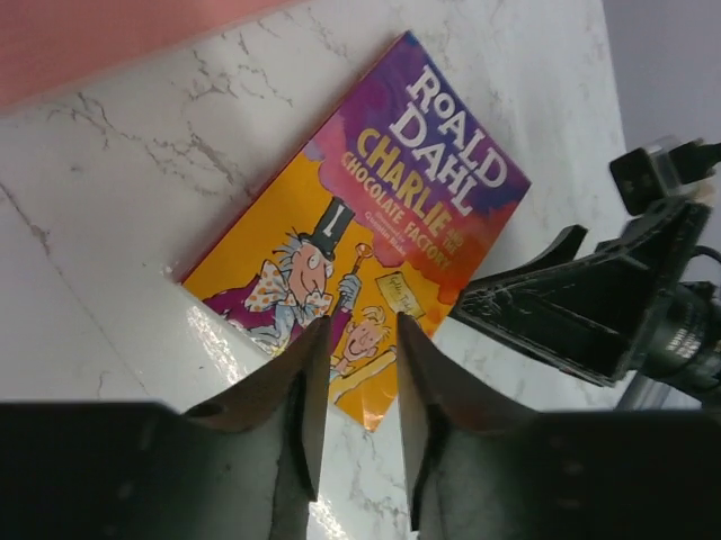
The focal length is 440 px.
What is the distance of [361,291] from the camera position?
23.7 cm

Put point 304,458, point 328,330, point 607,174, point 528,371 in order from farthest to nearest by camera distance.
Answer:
point 607,174, point 528,371, point 328,330, point 304,458

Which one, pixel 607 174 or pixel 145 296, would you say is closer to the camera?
pixel 145 296

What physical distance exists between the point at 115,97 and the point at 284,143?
77 mm

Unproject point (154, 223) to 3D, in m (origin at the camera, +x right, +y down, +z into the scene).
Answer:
(-0.091, -0.021, 0.189)

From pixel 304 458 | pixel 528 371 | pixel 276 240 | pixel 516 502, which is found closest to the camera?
pixel 516 502

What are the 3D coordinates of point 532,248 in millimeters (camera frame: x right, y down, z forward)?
(144, -21, 385)

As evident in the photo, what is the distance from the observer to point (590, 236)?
0.458 metres

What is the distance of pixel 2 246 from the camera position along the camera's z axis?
0.515 ft

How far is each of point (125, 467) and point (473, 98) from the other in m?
0.334

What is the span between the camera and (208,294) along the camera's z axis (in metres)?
0.192

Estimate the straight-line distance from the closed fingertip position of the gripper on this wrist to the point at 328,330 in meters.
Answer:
0.014

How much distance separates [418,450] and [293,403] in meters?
0.025

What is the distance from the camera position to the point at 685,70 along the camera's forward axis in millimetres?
465

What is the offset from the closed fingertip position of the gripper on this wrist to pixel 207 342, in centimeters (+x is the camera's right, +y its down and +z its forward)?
(-7.3, 1.5, 5.8)

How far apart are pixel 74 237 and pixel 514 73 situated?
328mm

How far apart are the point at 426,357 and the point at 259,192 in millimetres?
137

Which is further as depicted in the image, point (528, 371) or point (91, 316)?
point (528, 371)

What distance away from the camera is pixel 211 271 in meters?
0.193

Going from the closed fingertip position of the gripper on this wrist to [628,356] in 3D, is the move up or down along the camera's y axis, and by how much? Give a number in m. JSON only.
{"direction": "down", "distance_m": 0.021}

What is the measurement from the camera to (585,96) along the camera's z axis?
16.95 inches

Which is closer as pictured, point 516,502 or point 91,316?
point 516,502

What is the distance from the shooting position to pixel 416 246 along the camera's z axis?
257mm

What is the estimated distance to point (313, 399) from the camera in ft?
0.339

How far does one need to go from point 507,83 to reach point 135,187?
287mm

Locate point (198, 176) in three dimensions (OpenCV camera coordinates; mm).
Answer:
(-76, -44, 199)

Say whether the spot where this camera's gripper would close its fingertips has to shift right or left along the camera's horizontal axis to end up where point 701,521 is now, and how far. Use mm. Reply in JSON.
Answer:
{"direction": "right", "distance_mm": 24}
